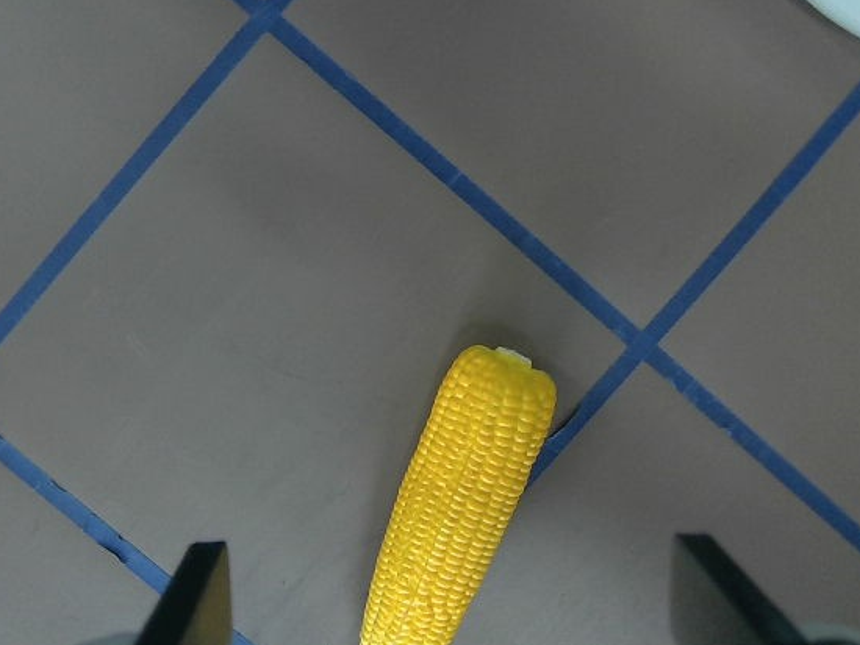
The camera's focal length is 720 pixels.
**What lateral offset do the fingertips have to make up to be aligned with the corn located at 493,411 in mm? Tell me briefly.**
32mm to the right, roughly.

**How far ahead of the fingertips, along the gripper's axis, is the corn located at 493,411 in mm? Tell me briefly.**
Around 142mm forward.

